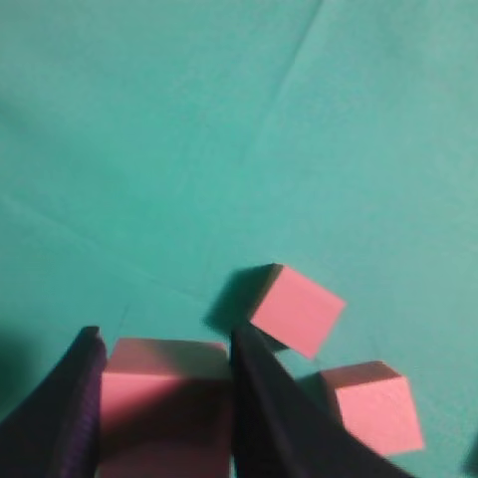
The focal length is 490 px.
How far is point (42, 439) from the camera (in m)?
0.07
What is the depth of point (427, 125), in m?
0.24
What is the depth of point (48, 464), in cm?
6.6
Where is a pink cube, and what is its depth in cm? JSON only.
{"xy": [369, 395], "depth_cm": 21.0}
